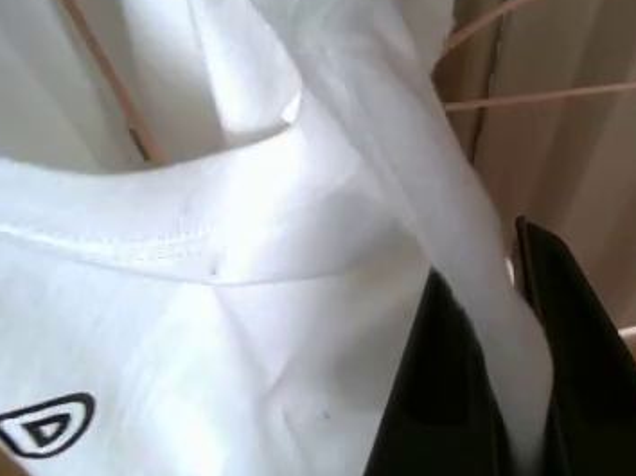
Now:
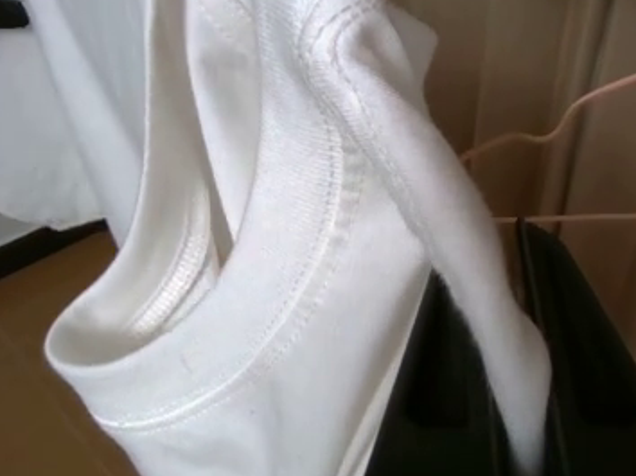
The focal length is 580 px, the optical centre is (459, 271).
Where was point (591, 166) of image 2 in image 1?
out of view
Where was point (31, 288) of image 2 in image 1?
out of view
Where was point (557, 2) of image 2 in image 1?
out of view
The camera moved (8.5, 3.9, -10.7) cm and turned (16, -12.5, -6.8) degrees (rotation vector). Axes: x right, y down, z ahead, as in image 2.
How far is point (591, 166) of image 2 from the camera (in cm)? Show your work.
Same point in image 1: out of view, so can't triangulate
Depth ≈ 96.4 cm
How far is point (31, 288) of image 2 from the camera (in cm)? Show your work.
Same point in image 1: out of view, so can't triangulate
Depth ≈ 156.6 cm
